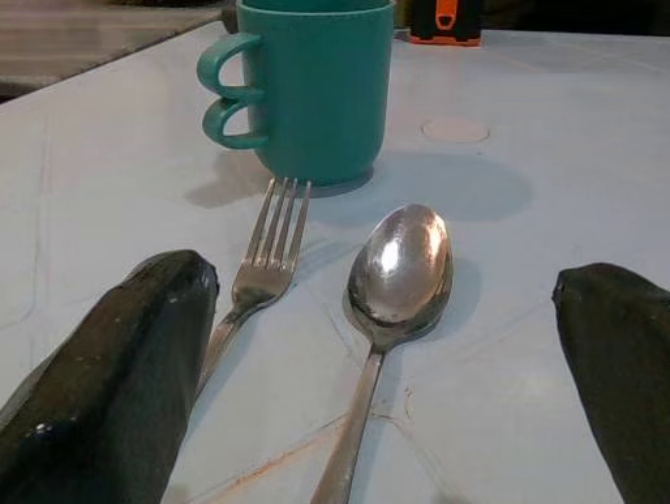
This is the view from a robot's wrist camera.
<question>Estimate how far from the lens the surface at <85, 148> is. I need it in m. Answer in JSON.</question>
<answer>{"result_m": 0.351}</answer>
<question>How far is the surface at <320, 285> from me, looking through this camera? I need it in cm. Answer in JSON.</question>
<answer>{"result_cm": 22.1}</answer>
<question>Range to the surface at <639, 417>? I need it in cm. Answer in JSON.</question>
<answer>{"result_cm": 7.7}</answer>
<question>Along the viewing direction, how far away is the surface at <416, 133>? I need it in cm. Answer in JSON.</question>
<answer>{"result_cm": 36.6}</answer>
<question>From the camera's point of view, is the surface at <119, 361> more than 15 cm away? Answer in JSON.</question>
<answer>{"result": false}</answer>
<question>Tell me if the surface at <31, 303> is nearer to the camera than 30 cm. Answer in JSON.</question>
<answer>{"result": true}</answer>
